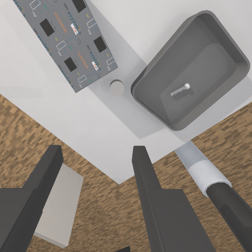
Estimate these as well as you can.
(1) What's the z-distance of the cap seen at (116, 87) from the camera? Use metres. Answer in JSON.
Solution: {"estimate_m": 0.29}
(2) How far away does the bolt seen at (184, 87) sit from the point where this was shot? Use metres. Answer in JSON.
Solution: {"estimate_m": 0.32}
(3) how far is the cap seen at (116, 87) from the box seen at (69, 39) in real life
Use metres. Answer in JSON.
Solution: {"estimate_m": 0.13}
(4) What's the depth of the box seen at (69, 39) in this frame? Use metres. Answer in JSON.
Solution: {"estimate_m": 0.19}
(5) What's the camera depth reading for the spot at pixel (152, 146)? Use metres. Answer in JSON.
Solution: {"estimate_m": 0.41}
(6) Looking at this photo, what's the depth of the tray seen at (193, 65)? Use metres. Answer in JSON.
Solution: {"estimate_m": 0.31}
